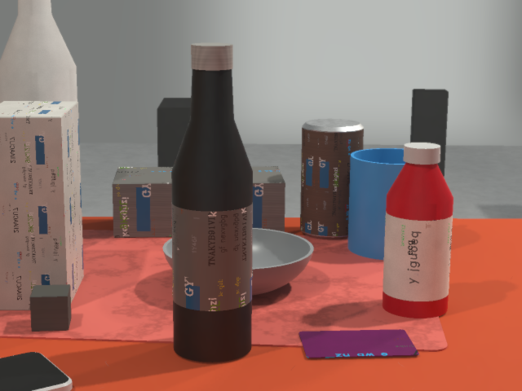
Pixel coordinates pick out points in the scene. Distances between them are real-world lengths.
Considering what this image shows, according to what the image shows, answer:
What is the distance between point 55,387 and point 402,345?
26.6 centimetres

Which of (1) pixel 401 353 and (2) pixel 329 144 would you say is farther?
(2) pixel 329 144

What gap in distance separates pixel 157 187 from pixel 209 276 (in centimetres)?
34.9

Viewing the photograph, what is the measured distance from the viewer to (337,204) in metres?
1.054

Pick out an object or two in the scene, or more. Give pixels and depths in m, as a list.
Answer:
- block [50, 308]: 0.792 m
- box [39, 199]: 0.821 m

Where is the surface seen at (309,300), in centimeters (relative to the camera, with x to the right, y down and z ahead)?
(4.2, 9.2, 87.3)

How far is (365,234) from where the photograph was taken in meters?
1.000

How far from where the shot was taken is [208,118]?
2.331 feet

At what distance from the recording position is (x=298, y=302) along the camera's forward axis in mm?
869

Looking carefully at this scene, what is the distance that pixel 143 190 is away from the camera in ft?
3.466

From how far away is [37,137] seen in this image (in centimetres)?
80.9

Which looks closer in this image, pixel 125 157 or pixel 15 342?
pixel 15 342

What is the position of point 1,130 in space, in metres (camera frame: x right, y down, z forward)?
(-0.210, -0.052, 0.807)

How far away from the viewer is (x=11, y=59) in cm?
95.3

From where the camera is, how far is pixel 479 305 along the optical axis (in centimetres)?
87.2

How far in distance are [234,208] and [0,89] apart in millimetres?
361

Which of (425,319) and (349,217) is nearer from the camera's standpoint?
(425,319)

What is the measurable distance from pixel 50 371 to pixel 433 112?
3.455 metres
